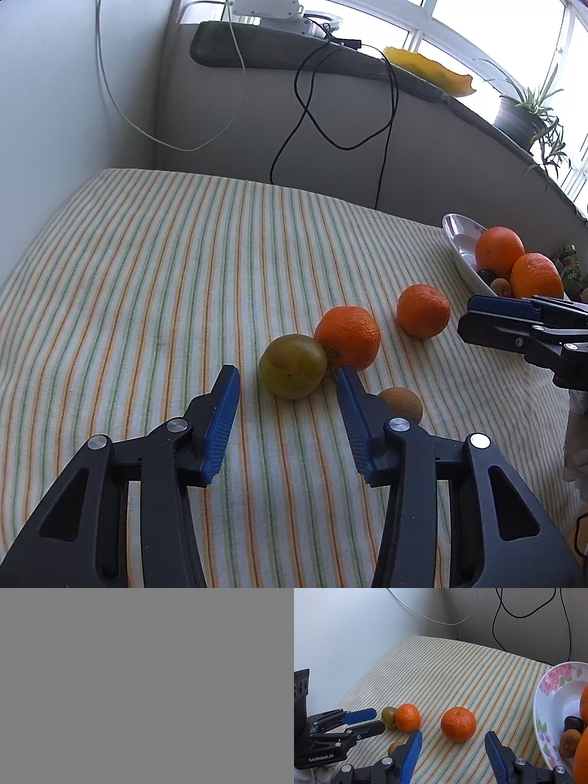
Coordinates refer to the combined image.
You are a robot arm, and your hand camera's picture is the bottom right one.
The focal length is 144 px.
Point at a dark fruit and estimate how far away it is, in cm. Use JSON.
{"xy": [573, 724], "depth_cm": 10.7}
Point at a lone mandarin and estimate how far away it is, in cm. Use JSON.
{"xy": [458, 724], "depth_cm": 14.1}
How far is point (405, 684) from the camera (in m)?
0.255
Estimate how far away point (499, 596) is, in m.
0.270
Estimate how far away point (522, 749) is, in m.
0.134
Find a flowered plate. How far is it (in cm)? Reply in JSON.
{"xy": [553, 680], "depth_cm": 14.4}
